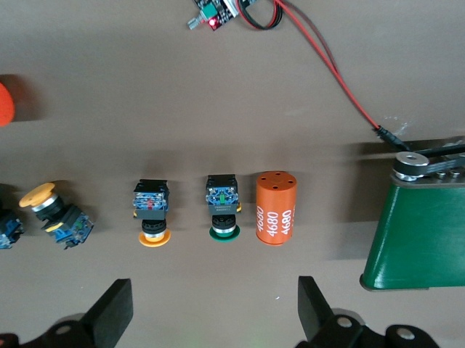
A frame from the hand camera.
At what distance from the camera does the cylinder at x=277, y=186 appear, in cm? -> The z-distance from the camera to the cylinder at x=277, y=186 is 30.5 cm.
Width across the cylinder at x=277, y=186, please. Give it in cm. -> The cylinder at x=277, y=186 is roughly 4.3 cm across.
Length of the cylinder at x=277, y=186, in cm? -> The overall length of the cylinder at x=277, y=186 works out to 8.8 cm.
